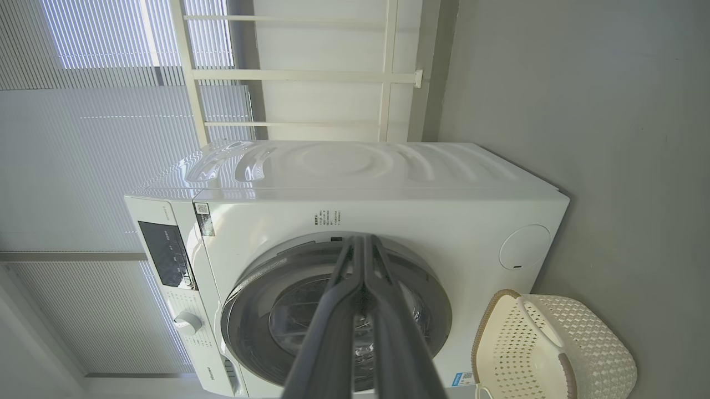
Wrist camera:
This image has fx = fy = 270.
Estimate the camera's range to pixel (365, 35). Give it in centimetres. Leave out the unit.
100
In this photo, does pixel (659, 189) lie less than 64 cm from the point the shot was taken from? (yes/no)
Yes
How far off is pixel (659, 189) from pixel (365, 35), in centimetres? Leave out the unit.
98
